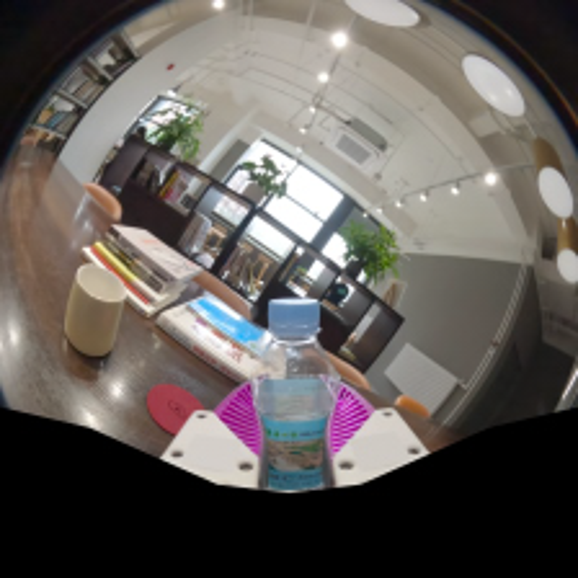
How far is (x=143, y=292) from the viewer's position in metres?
0.39

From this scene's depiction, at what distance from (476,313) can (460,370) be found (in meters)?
0.93

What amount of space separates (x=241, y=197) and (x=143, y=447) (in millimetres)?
1564

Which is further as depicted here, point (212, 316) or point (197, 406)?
point (212, 316)

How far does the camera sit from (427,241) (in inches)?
192.45

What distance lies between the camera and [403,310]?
14.378 ft

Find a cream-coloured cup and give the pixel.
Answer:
(96, 308)

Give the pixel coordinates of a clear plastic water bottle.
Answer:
[295,408]

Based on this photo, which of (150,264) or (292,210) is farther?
(292,210)

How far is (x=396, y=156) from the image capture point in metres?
3.72

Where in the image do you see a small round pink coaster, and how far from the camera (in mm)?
(171, 406), 233 mm

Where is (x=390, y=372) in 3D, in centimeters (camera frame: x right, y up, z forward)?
(181.6, -151.7, 356.2)

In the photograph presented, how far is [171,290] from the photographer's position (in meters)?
0.46

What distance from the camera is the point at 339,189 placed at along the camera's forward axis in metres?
5.91

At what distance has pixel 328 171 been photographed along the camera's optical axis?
5392mm

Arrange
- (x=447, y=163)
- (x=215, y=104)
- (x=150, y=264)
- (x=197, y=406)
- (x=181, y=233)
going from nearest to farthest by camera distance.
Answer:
(x=197, y=406), (x=150, y=264), (x=181, y=233), (x=447, y=163), (x=215, y=104)

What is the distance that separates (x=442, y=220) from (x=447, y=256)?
93.1 cm

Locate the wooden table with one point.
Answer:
[91,388]

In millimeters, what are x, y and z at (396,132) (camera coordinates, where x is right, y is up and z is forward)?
(1998, 2920, 3106)

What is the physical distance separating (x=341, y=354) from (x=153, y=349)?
5.571 feet

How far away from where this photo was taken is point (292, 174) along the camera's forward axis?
19.006 feet
